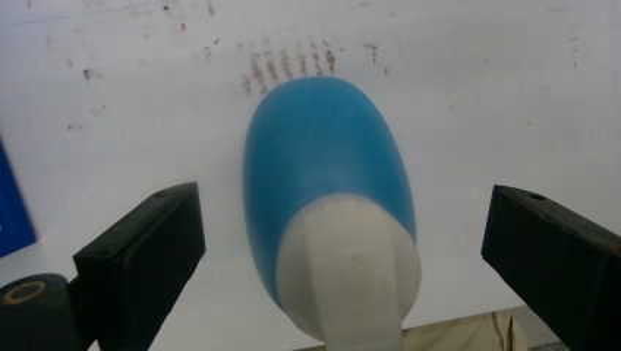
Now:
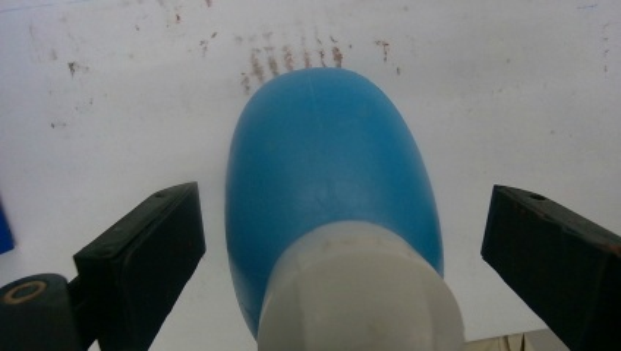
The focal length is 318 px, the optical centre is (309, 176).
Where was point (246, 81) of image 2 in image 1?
[247, 83]
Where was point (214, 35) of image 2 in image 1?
[217, 42]
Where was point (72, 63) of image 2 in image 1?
[87, 70]
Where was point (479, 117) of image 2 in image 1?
[461, 112]
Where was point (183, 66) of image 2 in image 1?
[189, 71]
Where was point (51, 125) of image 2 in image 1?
[69, 127]
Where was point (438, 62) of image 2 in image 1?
[423, 62]
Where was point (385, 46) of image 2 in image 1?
[374, 48]
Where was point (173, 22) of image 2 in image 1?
[179, 30]
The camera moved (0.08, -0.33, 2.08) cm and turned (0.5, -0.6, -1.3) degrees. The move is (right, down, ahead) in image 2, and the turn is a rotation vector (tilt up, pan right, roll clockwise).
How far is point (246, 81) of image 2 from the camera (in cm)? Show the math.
Same point in image 1: (247, 83)
Lens distortion: small
With the camera's turn undone = (247, 83) rotated by (-0.5, 0.6, 1.3) degrees = (253, 85)
Shift in x = 253 - 246 = 7 px, too small to triangulate
Depth ~ 22.1 cm
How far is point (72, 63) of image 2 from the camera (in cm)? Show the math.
Same point in image 1: (87, 70)
Lens distortion: small
With the camera's turn undone = (87, 70) rotated by (-0.5, 0.6, 1.3) degrees = (95, 69)
Shift in x = 95 - 72 = 23 px
Pixels from centre = 95 - 309 = -214 px
Depth = (focal length * move right - pixels from centre * move ahead) / shift = (318 * 0.08 - (-214) * 2.08) / 23 = (25.44 - (-445.12)) / 23 = 470.56 / 23 = 20.5 cm
